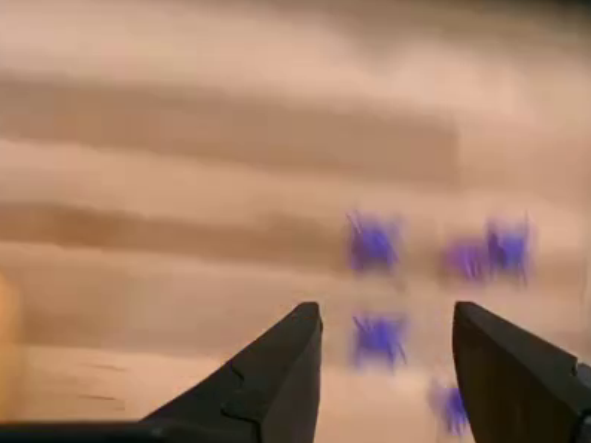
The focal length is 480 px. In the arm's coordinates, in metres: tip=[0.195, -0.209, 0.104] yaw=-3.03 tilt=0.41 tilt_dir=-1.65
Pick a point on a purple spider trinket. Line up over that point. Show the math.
Purple spider trinket: pixel (380, 329)
Spot straight below the gripper: (350, 289)
Error right in the picture ≈ 0.014 m
Error up in the picture ≈ -0.019 m
Picture right, in the arm's axes = (cos(yaw), sin(yaw)) = (cos(-3.03), sin(-3.03)) = (-0.994, -0.111)
Picture up, in the arm's axes = (-sin(yaw), cos(yaw)) = (0.111, -0.994)
Move = error right * picture right + error up * picture up = 0.014 * (-0.994, -0.111) + (-0.019) * (0.111, -0.994) = (-0.016, 0.017) m
Target = tip + move = (0.195, -0.209) + (-0.016, 0.017) = (0.179, -0.192) m
Length of the move = sqrt((-0.016)^2 + 0.017^2) = 0.023 m
Lined up to begin with (within 0.02 m)? 0.023 >= 0.02, so no
